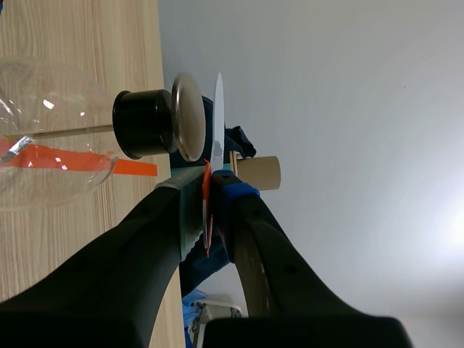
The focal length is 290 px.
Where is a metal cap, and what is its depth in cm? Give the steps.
Position in the image: (187, 116)
Edge pixels: (185, 73), (191, 161)
Size in the image = √((191 - 185)² + (161 - 73)²) = 88 px
Actual size ≈ 4.7 cm
Distance = focal length · actual size / size in the image = 290 · 4.7 / 88 = 15.5 cm
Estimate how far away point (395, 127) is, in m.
1.061
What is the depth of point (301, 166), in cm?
119.0
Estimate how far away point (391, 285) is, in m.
1.785
